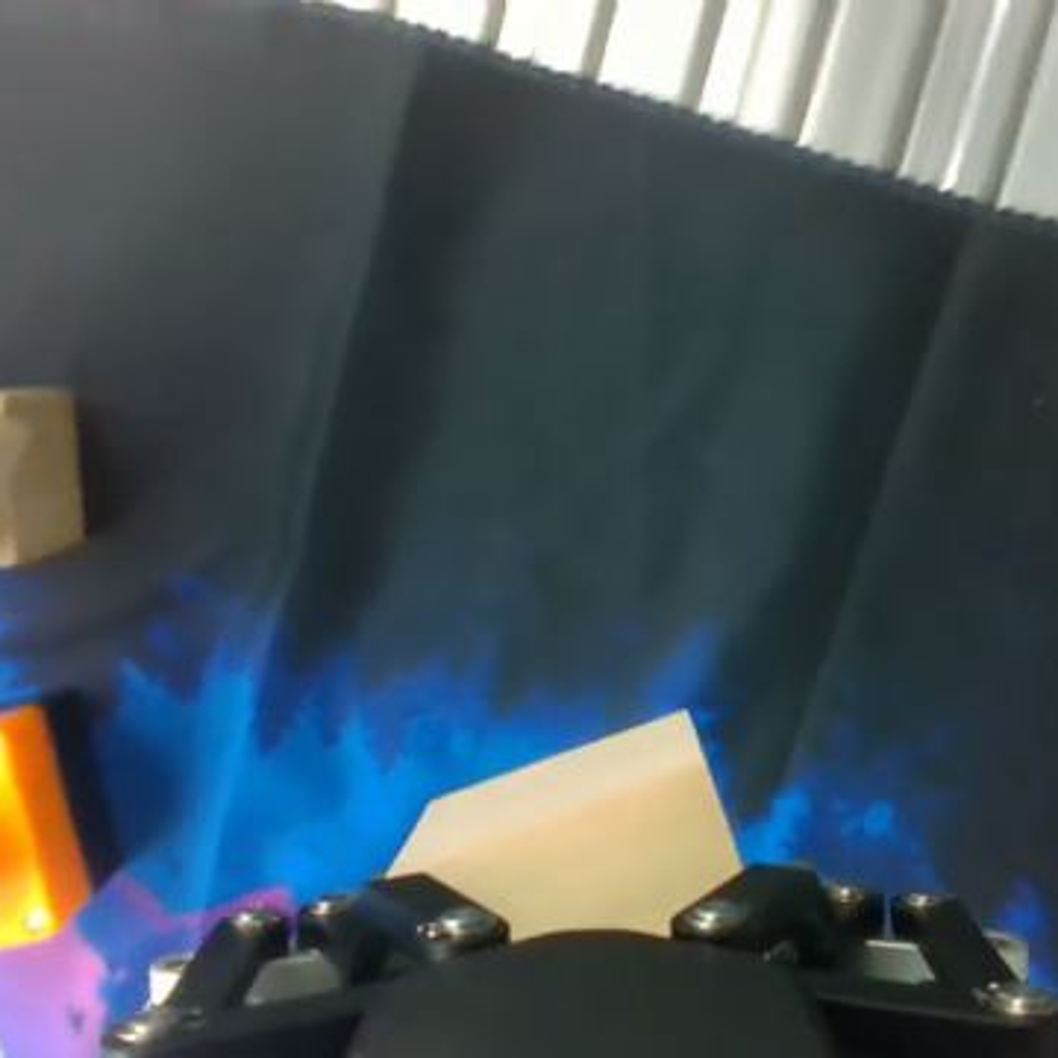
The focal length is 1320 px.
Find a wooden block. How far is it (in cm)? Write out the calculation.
Location: (39, 515)
Opposite edges: (24, 389), (33, 559)
Apparent span = sqrt((33 - 24)^2 + (559 - 389)^2) = 170 px
Real span: about 6.1 cm
Depth = focal length * real span / apparent span = 1320 * 6.1 / 170 = 47.4 cm
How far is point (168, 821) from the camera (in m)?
0.531
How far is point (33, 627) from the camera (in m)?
0.520
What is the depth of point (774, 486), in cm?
51.9
